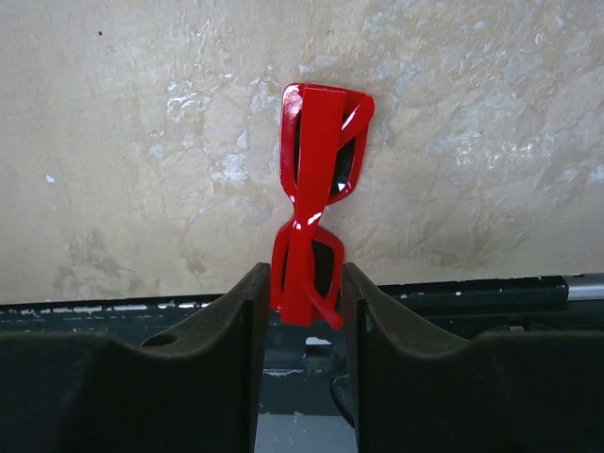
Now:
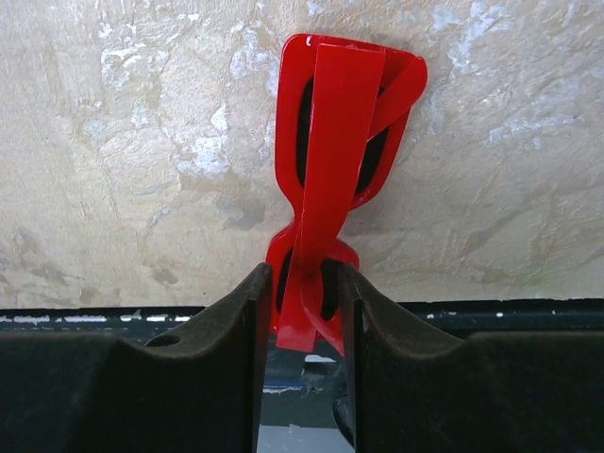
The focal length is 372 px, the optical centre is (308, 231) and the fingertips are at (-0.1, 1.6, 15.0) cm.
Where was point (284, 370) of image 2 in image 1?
[288, 353]
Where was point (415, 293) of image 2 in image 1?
[390, 276]
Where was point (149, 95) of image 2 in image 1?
[196, 126]
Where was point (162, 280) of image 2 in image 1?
[194, 270]
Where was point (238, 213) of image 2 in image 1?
[253, 211]
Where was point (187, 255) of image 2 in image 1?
[214, 247]
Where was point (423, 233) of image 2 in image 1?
[389, 224]
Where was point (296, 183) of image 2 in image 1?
[294, 186]
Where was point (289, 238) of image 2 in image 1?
[290, 229]
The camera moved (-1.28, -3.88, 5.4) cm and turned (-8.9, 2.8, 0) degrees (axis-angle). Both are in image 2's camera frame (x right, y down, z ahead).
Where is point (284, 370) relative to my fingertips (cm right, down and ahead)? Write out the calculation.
In image 1: (288, 353)
Lens distortion: small
With the camera's turn undone = (288, 353) rotated by (8.9, -2.8, 0) degrees = (271, 292)
Parallax in y = 292 - 370 = -78 px
Pixels from centre = 292 - 231 = 61 px
Depth = (focal length · move down - pixels from centre · move ahead) / parallax = (372 · (-3.88) - 61 · 5.4) / (-78) = (-1443.36 - 329.4) / (-78) = -1772.76 / (-78) = 22.7 cm
Right of the camera = (x - centre x) · depth / focal length = (284 - 308) · 22.7 / 372 = -1.5 cm
Down from the camera = (y - centre y) · depth / focal length = (370 - 231) · 22.7 / 372 = 8.5 cm
Offset = (right, down, depth) - fingertips = (-1.5, 8.5, 22.7) - (-0.1, 1.6, 15.0) = (-1.4, 6.9, 7.7) cm
Between the fingers? no
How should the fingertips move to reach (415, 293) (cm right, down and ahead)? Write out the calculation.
In image 1: (390, 276)
Lens distortion: small
With the camera's turn undone = (390, 276) rotated by (8.9, -2.8, 0) degrees = (371, 218)
Parallax in y = 218 - 293 = -75 px
Pixels from centre = 218 - 231 = -13 px
Depth = (focal length · move down - pixels from centre · move ahead) / parallax = (372 · (-3.88) - (-13) · 5.4) / (-75) = (-1443.36 - (-70.2)) / (-75) = -1373.16 / (-75) = 18.3 cm
Right of the camera = (x - centre x) · depth / focal length = (415 - 308) · 18.3 / 372 = 5.3 cm
Down from the camera = (y - centre y) · depth / focal length = (293 - 231) · 18.3 / 372 = 3.1 cm
Offset = (right, down, depth) - fingertips = (5.3, 3.1, 18.3) - (-0.1, 1.6, 15.0) = (5.4, 1.5, 3.3) cm
Between the fingers? no
